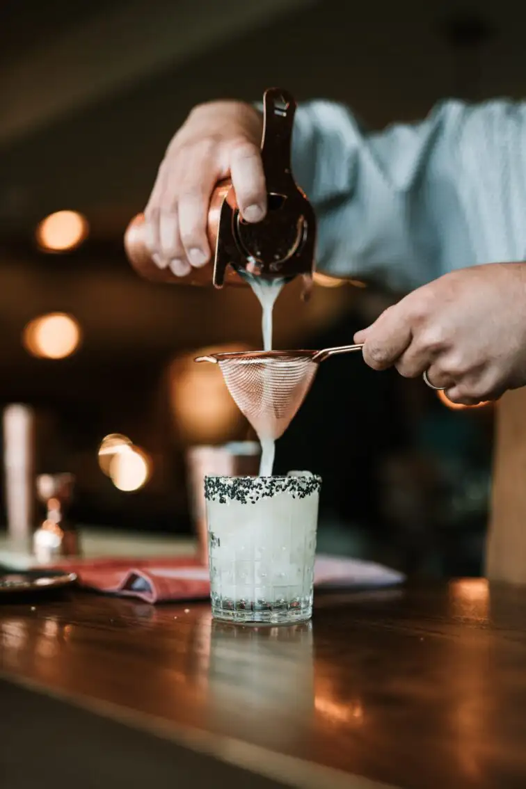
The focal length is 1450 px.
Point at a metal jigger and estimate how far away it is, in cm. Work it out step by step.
Location: (55, 520)
Edge pixels: (54, 561), (56, 474)
Span in pixels = sqrt((56 - 54)^2 + (561 - 474)^2) = 87 px
Physical span: about 9.2 cm
Depth = focal length * physical span / span in pixels = 1450 * 9.2 / 87 = 153.3 cm
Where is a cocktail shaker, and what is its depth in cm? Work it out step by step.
Location: (241, 236)
Edge pixels: (195, 283), (295, 101)
Span in pixels = sqrt((295 - 195)^2 + (283 - 101)^2) = 208 px
Physical span: about 16.4 cm
Depth = focal length * physical span / span in pixels = 1450 * 16.4 / 208 = 114.3 cm
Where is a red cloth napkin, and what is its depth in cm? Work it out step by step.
Location: (196, 577)
Edge pixels: (59, 567), (400, 575)
Span in pixels = sqrt((400 - 59)^2 + (575 - 567)^2) = 341 px
Physical span: about 28.3 cm
Depth = focal length * physical span / span in pixels = 1450 * 28.3 / 341 = 120.3 cm
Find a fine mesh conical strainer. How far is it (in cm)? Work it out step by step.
Location: (271, 383)
Edge pixels: (230, 394), (361, 348)
Span in pixels = sqrt((361 - 230)^2 + (394 - 348)^2) = 139 px
Physical span: about 10.4 cm
Depth = focal length * physical span / span in pixels = 1450 * 10.4 / 139 = 108.5 cm
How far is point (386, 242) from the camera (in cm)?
153.6
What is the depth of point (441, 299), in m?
1.026
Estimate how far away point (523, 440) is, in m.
1.436
